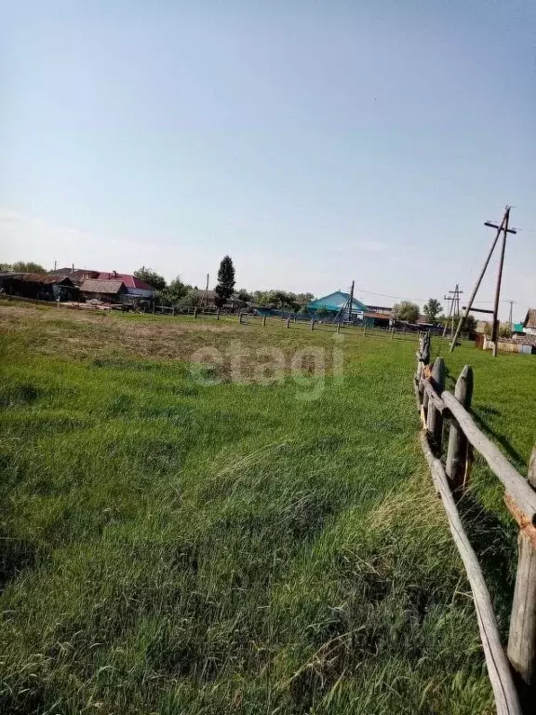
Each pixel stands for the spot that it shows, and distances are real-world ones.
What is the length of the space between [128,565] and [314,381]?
8708 millimetres

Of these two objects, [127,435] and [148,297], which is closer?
[127,435]

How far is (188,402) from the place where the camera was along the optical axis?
7883 millimetres

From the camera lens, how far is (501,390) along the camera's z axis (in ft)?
43.8

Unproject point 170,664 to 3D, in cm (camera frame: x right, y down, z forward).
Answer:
(-50, 157, 245)

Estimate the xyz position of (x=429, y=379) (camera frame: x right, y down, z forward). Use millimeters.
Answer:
(2138, 290, 6324)

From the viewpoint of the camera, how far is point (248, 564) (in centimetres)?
326

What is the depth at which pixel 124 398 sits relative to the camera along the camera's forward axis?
781 centimetres

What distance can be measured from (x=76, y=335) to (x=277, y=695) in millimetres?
16636

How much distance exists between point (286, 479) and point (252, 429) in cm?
195

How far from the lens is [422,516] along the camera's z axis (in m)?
3.78

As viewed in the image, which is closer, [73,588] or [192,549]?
[73,588]

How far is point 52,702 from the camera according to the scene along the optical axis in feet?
7.19

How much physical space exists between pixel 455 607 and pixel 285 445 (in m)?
2.94

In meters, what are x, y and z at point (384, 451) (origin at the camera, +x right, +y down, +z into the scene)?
(1.40, 1.13, 5.71)

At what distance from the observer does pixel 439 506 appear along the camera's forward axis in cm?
397

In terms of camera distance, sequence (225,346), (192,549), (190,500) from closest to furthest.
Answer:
(192,549) < (190,500) < (225,346)

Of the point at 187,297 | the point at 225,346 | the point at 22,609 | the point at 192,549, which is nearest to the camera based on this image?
the point at 22,609

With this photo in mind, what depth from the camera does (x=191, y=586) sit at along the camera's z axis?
118 inches

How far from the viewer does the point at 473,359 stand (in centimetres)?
2506

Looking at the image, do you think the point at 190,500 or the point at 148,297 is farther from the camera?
the point at 148,297

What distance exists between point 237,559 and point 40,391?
563 centimetres

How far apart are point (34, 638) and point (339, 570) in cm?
182
